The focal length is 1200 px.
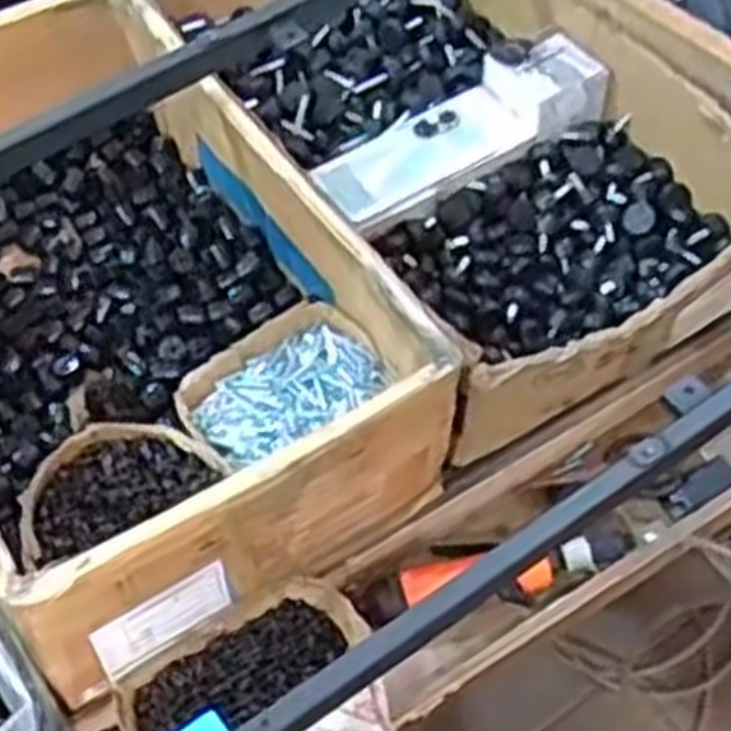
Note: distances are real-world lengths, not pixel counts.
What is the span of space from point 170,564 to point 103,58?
0.524 metres

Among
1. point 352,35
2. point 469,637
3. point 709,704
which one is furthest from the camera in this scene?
point 709,704

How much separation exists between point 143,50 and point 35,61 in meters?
0.097

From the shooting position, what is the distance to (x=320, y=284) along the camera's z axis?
1.008 meters

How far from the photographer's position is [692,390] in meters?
0.762

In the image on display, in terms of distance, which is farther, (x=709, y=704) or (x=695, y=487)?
(x=709, y=704)

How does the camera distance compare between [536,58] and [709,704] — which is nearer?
[536,58]

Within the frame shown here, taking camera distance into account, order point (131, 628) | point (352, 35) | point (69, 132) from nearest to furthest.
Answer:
point (131, 628), point (69, 132), point (352, 35)

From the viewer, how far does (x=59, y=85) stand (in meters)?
1.070

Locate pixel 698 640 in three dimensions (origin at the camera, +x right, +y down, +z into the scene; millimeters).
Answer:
(421, 349, 1532)

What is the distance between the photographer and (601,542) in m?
0.938

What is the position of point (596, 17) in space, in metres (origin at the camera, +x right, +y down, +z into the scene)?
(0.209, -0.315, 1.100)

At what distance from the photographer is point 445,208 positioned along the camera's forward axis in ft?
3.502

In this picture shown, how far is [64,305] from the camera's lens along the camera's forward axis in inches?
41.13

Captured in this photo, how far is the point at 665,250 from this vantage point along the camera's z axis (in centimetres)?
105.9

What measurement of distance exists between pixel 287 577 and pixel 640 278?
1.358ft

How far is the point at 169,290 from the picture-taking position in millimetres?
1034

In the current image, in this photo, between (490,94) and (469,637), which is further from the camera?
(490,94)

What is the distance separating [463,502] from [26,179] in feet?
1.655

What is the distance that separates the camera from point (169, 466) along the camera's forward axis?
34.86 inches

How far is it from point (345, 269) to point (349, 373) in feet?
0.267

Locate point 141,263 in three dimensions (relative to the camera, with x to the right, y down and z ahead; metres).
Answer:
(-0.198, -0.091, 1.053)

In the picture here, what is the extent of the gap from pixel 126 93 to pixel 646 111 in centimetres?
46.0
